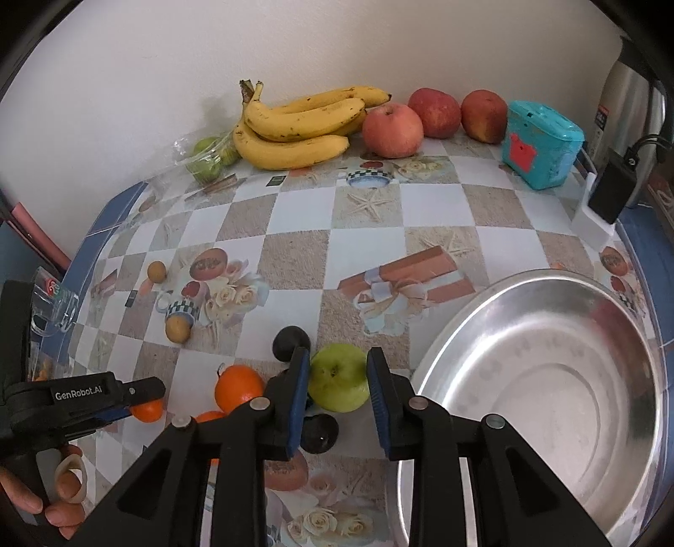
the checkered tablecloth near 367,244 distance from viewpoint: 21.5 cm
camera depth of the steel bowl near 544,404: 12.1 cm
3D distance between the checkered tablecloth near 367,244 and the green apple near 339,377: 12.9 cm
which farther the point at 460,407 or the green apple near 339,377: the point at 460,407
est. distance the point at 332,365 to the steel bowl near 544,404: 15.2 cm
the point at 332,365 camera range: 11.9 cm
